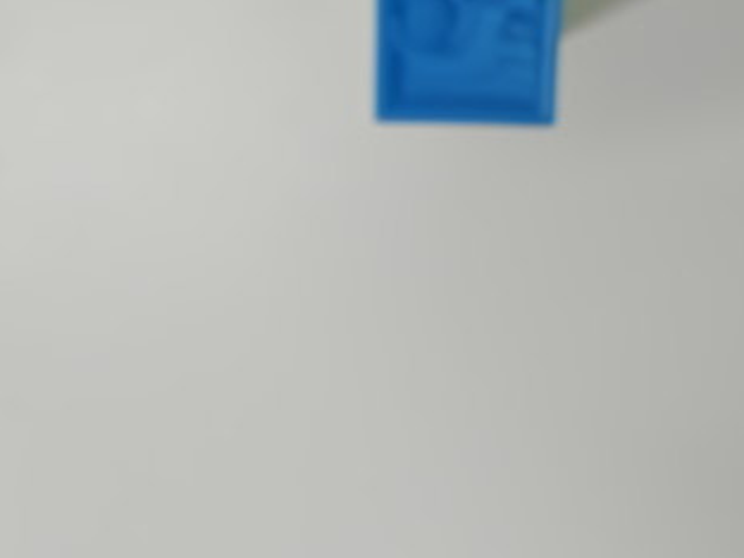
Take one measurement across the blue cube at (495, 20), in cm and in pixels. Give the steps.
Physical size ≈ 5.2 cm
Edges: (380, 17), (561, 22)
Size in pixels = √((561 − 380)² + (22 − 17)²) = 181 px
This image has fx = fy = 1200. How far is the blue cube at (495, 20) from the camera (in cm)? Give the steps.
Depth = focal length × physical size / size in pixels = 1200 × 5.2 / 181 = 34.5 cm
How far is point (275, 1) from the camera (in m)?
0.447
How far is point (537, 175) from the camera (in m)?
0.466
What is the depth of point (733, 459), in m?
0.500
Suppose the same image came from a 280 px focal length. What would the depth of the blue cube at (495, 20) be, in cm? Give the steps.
Depth = focal length × physical size / size in pixels = 280 × 5.2 / 181 = 8.0 cm
